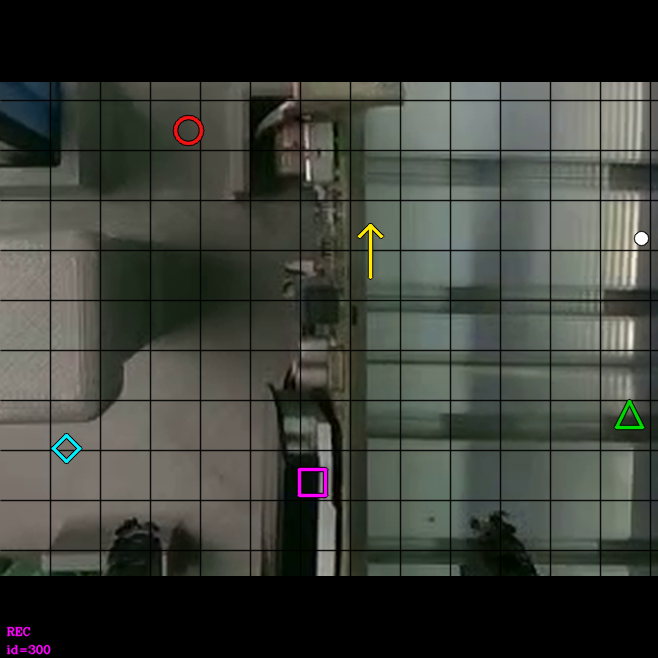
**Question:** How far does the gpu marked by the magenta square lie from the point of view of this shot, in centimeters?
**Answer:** The depth is 19.8 cm.

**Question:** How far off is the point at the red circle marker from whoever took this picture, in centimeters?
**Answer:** I'd say 26.5 cm.

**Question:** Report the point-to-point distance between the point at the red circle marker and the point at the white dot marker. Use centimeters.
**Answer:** roughly 14.5 cm

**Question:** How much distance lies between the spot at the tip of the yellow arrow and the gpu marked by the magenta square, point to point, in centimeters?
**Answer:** About 10.4 cm apart.

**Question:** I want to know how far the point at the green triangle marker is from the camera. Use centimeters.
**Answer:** The camera is 28.7 cm from the point at the green triangle marker.

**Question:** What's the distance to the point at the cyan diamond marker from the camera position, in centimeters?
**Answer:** 27.0 cm or so.

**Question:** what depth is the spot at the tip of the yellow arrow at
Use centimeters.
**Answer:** Around 27.6 cm.

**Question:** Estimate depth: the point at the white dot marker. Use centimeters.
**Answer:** 28.2 cm.

